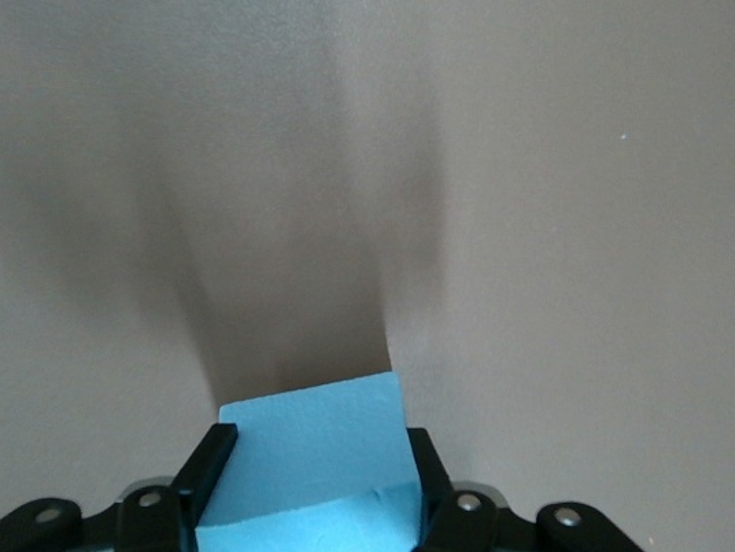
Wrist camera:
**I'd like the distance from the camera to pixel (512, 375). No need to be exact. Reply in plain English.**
The camera's distance to pixel (512, 375) comes out to 20 cm.

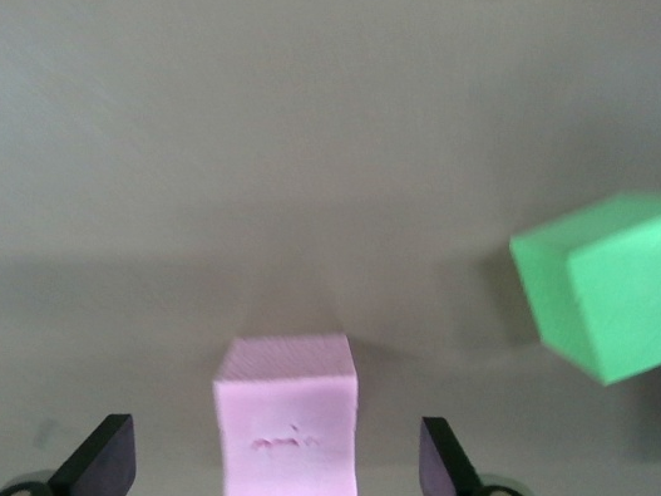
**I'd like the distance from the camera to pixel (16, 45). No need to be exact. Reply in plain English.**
The camera's distance to pixel (16, 45) comes out to 24 cm.

